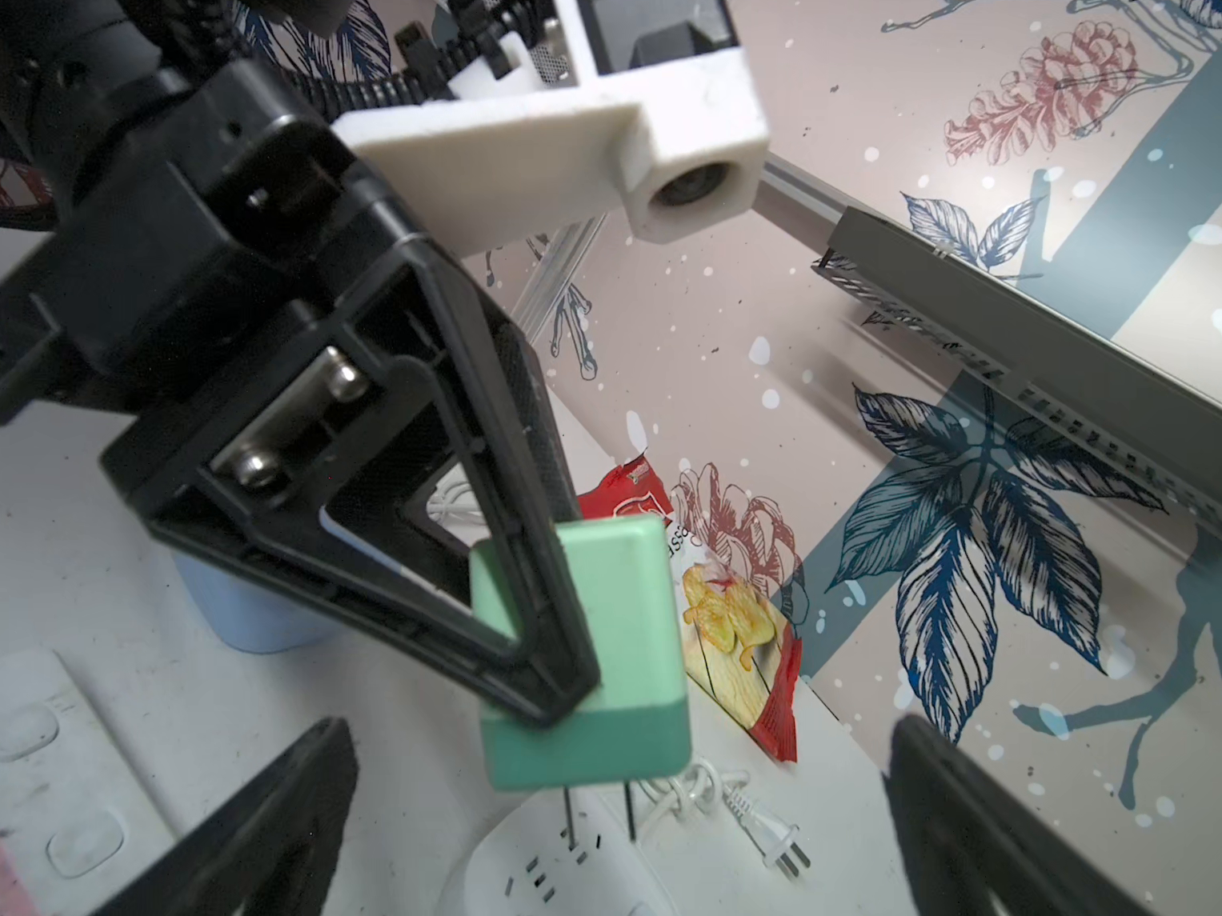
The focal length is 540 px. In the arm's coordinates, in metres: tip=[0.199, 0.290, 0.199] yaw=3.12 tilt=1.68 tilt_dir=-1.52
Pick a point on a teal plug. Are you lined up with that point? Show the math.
Teal plug: at (626, 737)
Where the gripper would land if lowered vertically: (588, 773)
Offset right in the image ≈ 0.005 m
Offset up in the image ≈ 0.005 m
Image right, in the arm's axes = (cos(yaw), sin(yaw)) = (cos(3.12), sin(3.12)) = (-1.000, 0.022)
Image up, in the arm's axes = (-sin(yaw), cos(yaw)) = (-0.022, -1.000)
Move = offset right × image right + offset up × image up = 0.005 × (-1.000, 0.022) + 0.005 × (-0.022, -1.000) = (-0.005, -0.005) m
Goal = tip + move = (0.199, 0.290) + (-0.005, -0.005) = (0.194, 0.285) m
Distance to move = √((-0.005)² + (-0.005)²) = 0.007 m
Lined up (within 0.02 m)? 0.007 < 0.02, so yes
